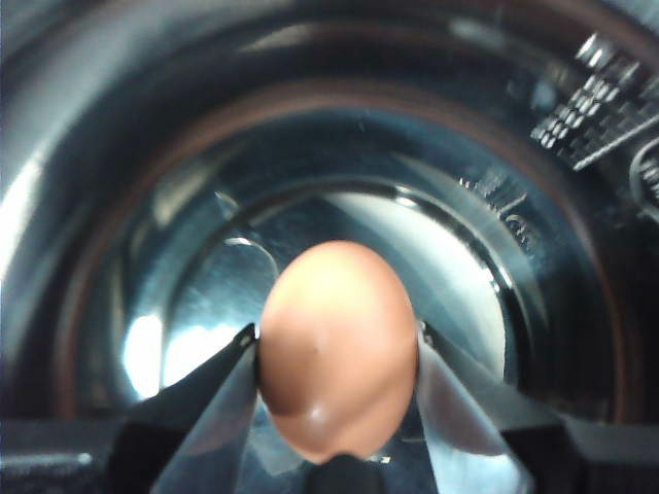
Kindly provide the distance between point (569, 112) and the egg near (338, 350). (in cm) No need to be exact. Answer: 9 cm
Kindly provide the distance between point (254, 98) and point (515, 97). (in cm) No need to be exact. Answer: 8 cm
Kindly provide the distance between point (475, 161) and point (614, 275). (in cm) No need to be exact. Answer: 6 cm
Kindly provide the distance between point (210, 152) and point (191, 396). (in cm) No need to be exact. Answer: 11 cm
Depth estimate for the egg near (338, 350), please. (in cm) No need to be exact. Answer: 10 cm
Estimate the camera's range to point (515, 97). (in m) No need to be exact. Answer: 0.13 m
